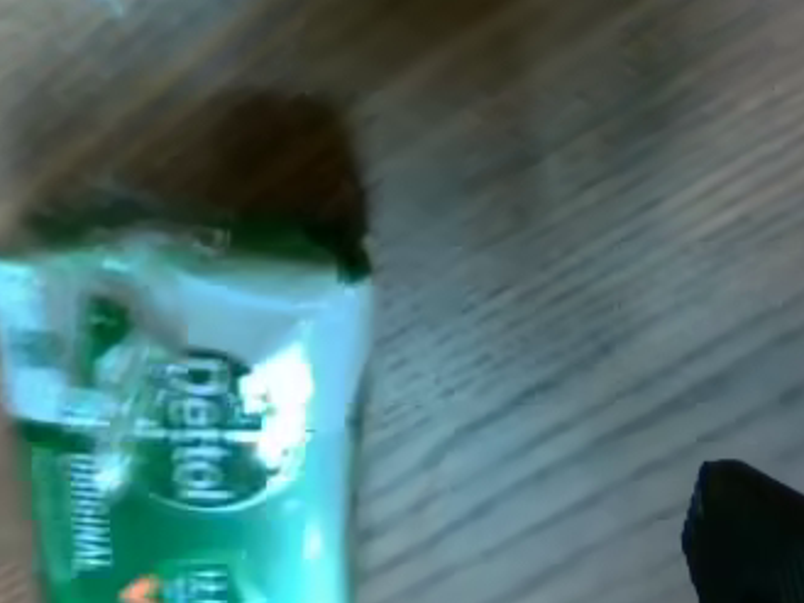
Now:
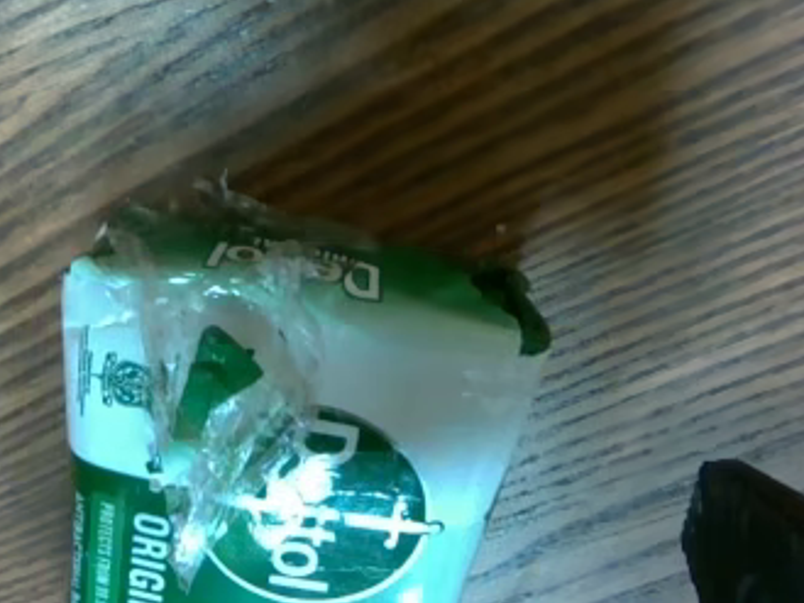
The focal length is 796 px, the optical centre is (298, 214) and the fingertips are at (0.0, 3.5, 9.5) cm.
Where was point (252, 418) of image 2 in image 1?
[134, 364]
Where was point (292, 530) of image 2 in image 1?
[189, 451]
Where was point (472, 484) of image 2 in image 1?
[329, 396]
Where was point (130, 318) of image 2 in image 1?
[29, 296]
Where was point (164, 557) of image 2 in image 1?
[99, 487]
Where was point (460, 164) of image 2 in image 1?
[300, 135]
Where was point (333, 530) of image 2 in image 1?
[224, 447]
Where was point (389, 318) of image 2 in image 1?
[233, 269]
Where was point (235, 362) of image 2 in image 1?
[112, 320]
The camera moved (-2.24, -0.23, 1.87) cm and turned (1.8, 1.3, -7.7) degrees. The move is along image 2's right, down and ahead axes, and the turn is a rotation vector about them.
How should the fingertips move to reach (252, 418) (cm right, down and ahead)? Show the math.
Match in image 1: (134, 364)
Lens distortion: small
Without the rotation = (134, 364) rotated by (-1.8, -1.3, 7.7) degrees = (94, 366)
Shift in x = 94 - 252 = -158 px
Pixels from centre = 94 - 298 = -204 px
Depth = (focal length * move right - pixels from centre * move ahead) / shift = (796 * (-2.24) - (-204) * 1.87) / (-158) = (-1783.04 - (-381.48)) / (-158) = -1401.56 / (-158) = 8.9 cm
Right of the camera = (x - centre x) * depth / focal length = (252 - 298) * 8.9 / 796 = -0.5 cm
Down from the camera = (y - centre y) * depth / focal length = (418 - 214) * 8.9 / 796 = 2.3 cm
Offset = (right, down, depth) - fingertips = (-0.5, 2.3, 8.9) - (0.0, 3.5, 9.5) = (-0.5, -1.2, -0.6) cm
Between the fingers? maybe
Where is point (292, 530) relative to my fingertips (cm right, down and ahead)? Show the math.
Match in image 1: (189, 451)
Lens distortion: small
Without the rotation = (189, 451) rotated by (-1.8, -1.3, 7.7) degrees = (137, 461)
Shift in x = 137 - 292 = -155 px
Pixels from centre = 137 - 298 = -161 px
Depth = (focal length * move right - pixels from centre * move ahead) / shift = (796 * (-2.24) - (-161) * 1.87) / (-155) = (-1783.04 - (-301.07)) / (-155) = -1481.97 / (-155) = 9.6 cm
Right of the camera = (x - centre x) * depth / focal length = (292 - 298) * 9.6 / 796 = -0.1 cm
Down from the camera = (y - centre y) * depth / focal length = (530 - 214) * 9.6 / 796 = 3.8 cm
Offset = (right, down, depth) - fingertips = (-0.1, 3.8, 9.6) - (0.0, 3.5, 9.5) = (-0.1, 0.3, 0.1) cm
Between the fingers? yes
